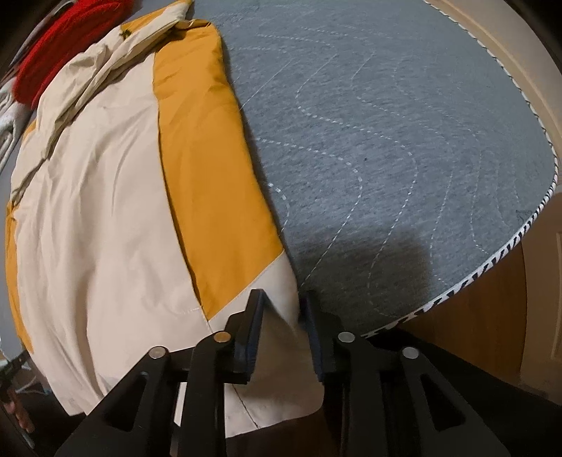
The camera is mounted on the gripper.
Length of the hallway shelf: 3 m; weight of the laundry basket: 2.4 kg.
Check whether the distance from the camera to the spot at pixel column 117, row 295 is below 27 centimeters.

yes

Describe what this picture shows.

Black gripper fingers are at the end of a cream and mustard-orange cloth lying on a dark grey quilted surface with a black-and-white edge, above a brown floor.

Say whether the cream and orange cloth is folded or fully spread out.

Folded

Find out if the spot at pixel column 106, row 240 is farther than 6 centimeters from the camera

yes

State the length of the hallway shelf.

The hallway shelf is 3 m long.

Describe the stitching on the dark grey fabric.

Wavy, curving lines of pale stitches

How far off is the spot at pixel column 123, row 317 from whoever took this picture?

around 12.7 centimeters

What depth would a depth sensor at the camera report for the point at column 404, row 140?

around 13.8 centimeters

